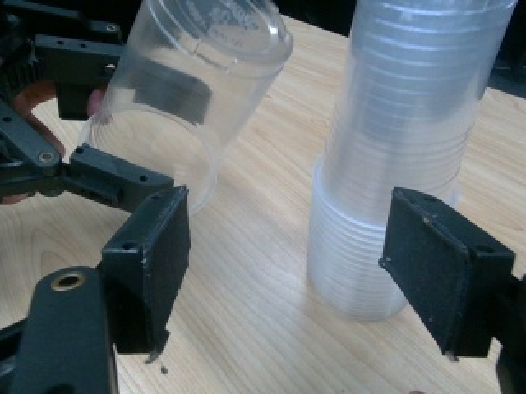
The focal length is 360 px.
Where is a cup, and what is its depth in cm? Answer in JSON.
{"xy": [207, 48], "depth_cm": 10.7}
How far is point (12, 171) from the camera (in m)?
0.13
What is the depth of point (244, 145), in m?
0.36
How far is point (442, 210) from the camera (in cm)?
8.7
